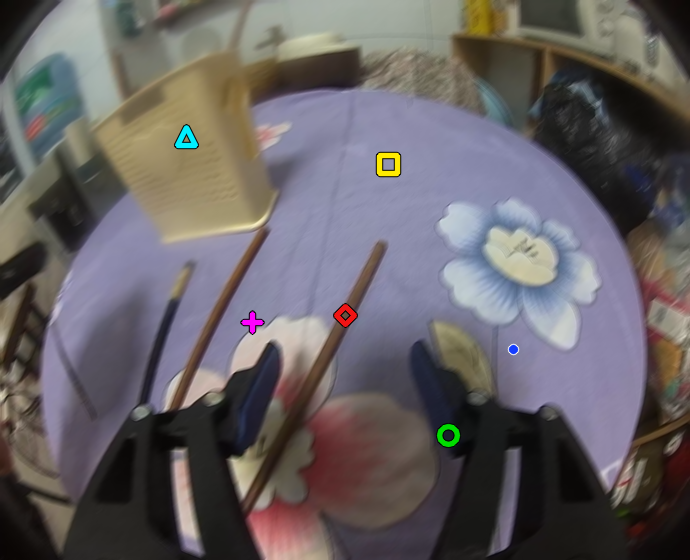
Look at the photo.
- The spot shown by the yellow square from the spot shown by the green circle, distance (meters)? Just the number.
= 0.257
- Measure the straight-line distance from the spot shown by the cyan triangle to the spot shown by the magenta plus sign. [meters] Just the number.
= 0.144
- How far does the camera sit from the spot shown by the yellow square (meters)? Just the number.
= 0.260
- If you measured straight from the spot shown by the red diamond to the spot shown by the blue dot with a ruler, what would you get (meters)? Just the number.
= 0.102
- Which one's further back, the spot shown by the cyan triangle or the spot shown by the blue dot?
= spot shown by the cyan triangle
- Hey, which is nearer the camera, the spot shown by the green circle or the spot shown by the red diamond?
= spot shown by the green circle
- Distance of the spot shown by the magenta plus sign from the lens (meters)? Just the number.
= 0.162
